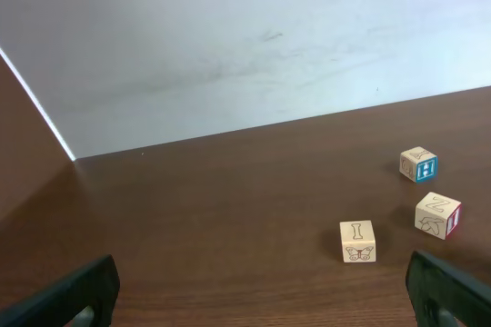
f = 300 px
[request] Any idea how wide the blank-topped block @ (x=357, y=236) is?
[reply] ~2.9 centimetres
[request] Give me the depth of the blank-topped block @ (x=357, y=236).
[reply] ~27.7 centimetres
